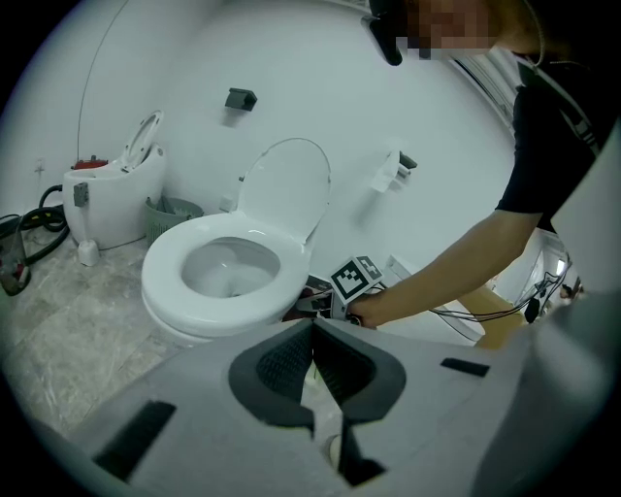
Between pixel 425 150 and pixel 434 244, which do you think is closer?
pixel 425 150

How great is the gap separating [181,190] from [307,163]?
104.5cm

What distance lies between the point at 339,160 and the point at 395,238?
688mm

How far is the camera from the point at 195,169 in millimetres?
836

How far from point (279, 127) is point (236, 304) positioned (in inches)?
40.73

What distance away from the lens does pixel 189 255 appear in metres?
0.260

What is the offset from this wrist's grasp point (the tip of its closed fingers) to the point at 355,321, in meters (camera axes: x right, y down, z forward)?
(0.079, 0.092, 0.151)

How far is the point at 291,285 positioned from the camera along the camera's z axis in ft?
0.952

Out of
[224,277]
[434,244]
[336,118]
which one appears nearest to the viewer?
[224,277]

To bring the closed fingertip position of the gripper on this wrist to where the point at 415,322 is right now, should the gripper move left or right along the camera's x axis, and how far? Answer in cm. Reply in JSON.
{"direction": "right", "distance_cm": 47.0}

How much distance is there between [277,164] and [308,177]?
14.2 cm

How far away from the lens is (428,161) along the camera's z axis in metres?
0.817

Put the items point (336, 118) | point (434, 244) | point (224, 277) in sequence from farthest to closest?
1. point (434, 244)
2. point (336, 118)
3. point (224, 277)

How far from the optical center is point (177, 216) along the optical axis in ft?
1.845

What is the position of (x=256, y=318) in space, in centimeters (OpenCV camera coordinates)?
(-7.5, 9.9, 18.4)

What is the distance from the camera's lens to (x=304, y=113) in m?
0.739

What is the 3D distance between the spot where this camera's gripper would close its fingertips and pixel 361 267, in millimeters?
161

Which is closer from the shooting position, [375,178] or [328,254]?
[375,178]

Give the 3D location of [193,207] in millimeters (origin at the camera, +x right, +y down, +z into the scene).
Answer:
(-770, -264, 791)

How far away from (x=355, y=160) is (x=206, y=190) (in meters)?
1.063

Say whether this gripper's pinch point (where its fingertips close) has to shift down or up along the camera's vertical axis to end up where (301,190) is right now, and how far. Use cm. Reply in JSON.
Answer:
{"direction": "up", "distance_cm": 28.6}

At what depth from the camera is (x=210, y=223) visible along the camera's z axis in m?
0.381

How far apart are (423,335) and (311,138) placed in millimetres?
1217

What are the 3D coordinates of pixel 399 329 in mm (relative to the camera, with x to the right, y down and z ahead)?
(442, 413, 610)

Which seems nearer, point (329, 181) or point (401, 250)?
point (329, 181)

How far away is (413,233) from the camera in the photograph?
3.271 ft

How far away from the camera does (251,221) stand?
1.742 ft
